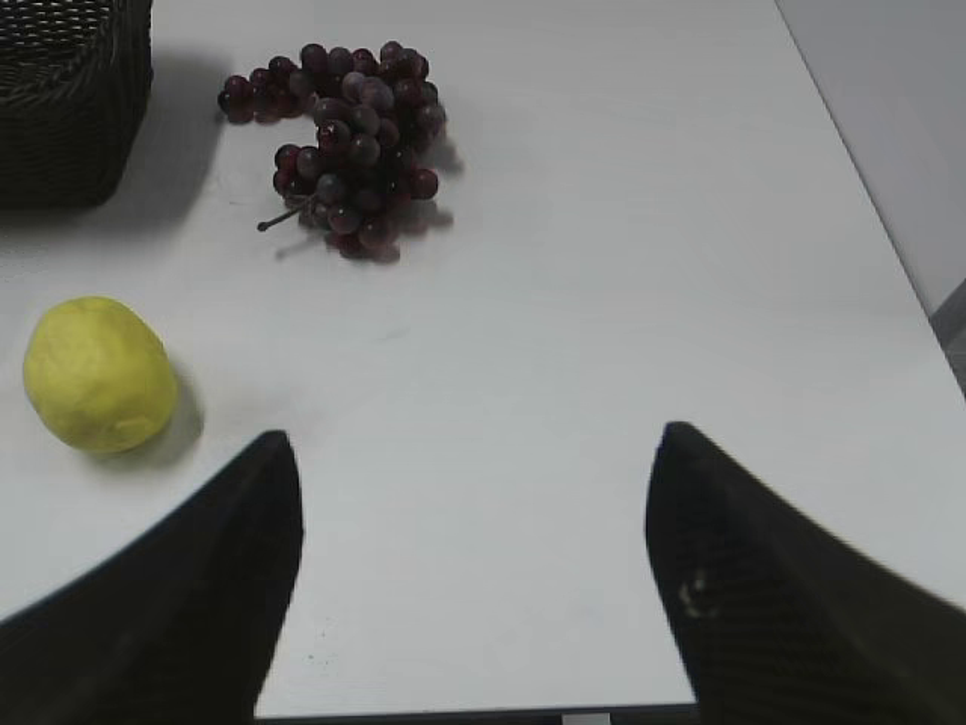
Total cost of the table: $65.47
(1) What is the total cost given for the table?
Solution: The total cost given for the table is $65.47.
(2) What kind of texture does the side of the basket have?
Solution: The side of the basket has a woven texture.
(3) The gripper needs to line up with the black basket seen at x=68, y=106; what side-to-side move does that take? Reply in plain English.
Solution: About 205 millimeters left, I think.
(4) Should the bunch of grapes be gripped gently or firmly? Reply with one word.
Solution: Gently
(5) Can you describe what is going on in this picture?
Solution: A white tabletop holds a bunch of dark grapes, a yellow fruit and part of a dark basket in the corner. Two dark gripper fingers reach in from the bottom of the view, and nothing is held between them.
